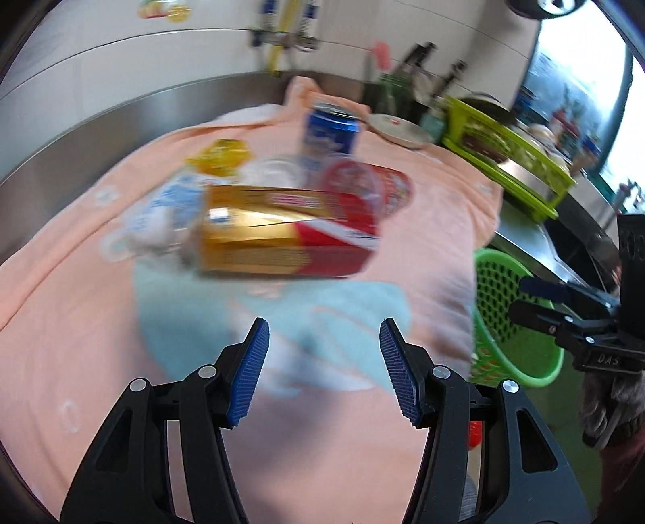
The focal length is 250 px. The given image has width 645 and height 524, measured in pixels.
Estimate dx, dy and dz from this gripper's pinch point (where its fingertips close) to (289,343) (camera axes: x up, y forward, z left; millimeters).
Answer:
(-29, 52, 27)

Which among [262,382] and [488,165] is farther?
[488,165]

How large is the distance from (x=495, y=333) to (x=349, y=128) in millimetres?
525

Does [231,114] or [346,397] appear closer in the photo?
[346,397]

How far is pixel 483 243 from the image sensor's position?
15.26 inches

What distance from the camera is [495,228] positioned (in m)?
0.388

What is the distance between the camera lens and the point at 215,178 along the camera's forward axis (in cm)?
23.2

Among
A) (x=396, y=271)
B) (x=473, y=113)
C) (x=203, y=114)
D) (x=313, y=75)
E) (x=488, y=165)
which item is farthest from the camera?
(x=313, y=75)

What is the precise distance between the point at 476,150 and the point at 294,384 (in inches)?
23.88

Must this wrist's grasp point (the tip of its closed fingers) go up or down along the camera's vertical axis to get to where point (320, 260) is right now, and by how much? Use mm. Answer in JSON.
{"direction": "up", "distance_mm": 34}

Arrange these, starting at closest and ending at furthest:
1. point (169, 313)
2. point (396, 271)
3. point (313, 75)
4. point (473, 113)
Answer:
point (169, 313), point (396, 271), point (473, 113), point (313, 75)

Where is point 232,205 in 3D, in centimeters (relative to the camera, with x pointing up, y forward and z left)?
(3.7, 15.5, 6.1)

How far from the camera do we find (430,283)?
0.252 m

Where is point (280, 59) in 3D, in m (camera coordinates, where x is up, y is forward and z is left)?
(0.507, 0.466, 0.111)

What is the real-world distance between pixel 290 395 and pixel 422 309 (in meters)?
0.147

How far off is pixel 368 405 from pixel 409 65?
3.117 ft

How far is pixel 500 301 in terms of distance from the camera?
44.1 centimetres

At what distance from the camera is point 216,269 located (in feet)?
0.555

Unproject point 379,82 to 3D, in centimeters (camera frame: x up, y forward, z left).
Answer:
(52.8, 58.6, -16.4)

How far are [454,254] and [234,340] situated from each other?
279 millimetres

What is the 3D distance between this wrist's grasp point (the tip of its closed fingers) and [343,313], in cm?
8.2

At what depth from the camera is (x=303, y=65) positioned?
56.1cm

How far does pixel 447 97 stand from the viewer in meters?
0.453

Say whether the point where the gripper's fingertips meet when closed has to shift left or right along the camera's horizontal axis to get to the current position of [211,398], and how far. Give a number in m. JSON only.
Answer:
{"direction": "left", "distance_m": 0.036}

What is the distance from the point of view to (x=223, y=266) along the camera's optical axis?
169 millimetres

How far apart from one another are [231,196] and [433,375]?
155mm

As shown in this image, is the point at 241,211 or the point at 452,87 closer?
the point at 241,211
